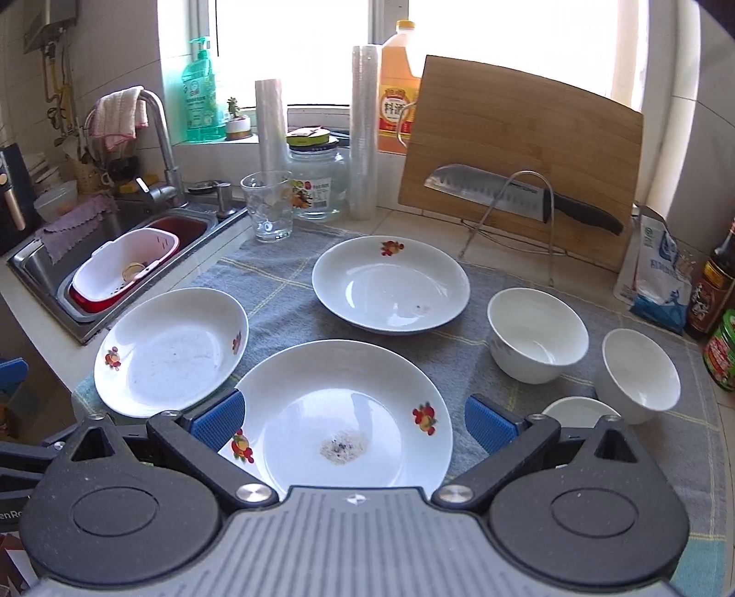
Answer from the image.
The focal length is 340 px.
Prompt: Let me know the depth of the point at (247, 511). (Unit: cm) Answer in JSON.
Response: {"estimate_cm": 5.1}

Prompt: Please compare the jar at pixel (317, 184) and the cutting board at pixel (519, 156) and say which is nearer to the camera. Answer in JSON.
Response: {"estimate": "cutting board"}

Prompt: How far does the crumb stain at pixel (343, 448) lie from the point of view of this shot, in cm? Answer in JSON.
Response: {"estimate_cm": 25.5}

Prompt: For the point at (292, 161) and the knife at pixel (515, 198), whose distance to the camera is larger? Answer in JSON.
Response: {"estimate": "point at (292, 161)"}

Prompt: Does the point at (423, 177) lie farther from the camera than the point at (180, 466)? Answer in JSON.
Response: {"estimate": true}

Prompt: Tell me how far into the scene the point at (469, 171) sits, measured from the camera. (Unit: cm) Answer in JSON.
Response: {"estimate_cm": 42.3}

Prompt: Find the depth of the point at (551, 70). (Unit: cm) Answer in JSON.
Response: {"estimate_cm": 43.3}

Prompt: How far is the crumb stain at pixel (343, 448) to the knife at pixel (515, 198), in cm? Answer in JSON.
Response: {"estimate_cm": 38.1}

